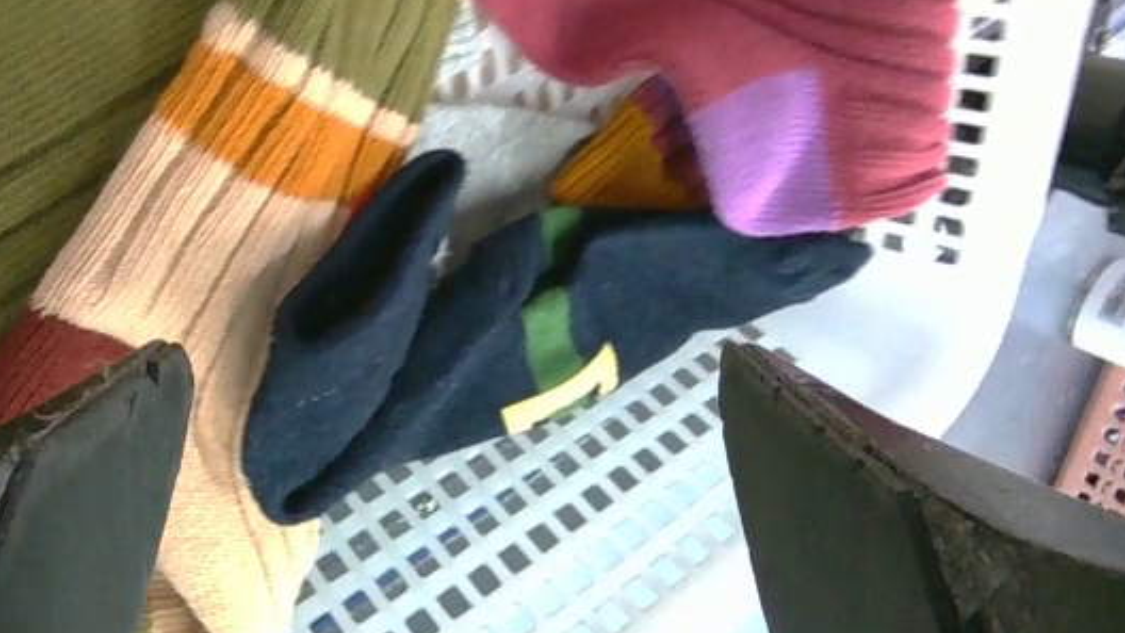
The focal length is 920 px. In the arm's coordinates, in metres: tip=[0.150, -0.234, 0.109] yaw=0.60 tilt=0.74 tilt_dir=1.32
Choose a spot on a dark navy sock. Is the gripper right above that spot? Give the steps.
Dark navy sock: at (386, 344)
Where the gripper would land: (320, 269)
Offset right in the image ~ 0.011 m
Offset up in the image ~ -0.018 m
Image right, in the arm's axes = (cos(yaw), sin(yaw)) = (cos(0.60), sin(0.60)) = (0.825, 0.565)
Image up, in the arm's axes = (-sin(yaw), cos(yaw)) = (-0.565, 0.825)
Move = offset right * image right + offset up * image up = 0.011 * (0.825, 0.565) + (-0.018) * (-0.565, 0.825) = (0.019, -0.009) m
Target = tip + move = (0.150, -0.234) + (0.019, -0.009) = (0.169, -0.243) m
Distance to move = sqrt(0.019**2 + (-0.009)**2) = 0.021 m
Lined up (within 0.02 m)? 0.021 >= 0.02, so no
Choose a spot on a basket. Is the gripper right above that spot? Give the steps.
Basket: at (557, 567)
Where the gripper would land: (320, 269)
Offset right in the image ~ 0.063 m
Offset up in the image ~ -0.105 m
Image right, in the arm's axes = (cos(yaw), sin(yaw)) = (cos(0.60), sin(0.60)) = (0.825, 0.565)
Image up, in the arm's axes = (-sin(yaw), cos(yaw)) = (-0.565, 0.825)
Move = offset right * image right + offset up * image up = 0.063 * (0.825, 0.565) + (-0.105) * (-0.565, 0.825) = (0.111, -0.051) m
Target = tip + move = (0.150, -0.234) + (0.111, -0.051) = (0.261, -0.285) m
Distance to move = sqrt(0.111**2 + (-0.051)**2) = 0.122 m
Lined up (within 0.02 m)? 0.122 >= 0.02, so no
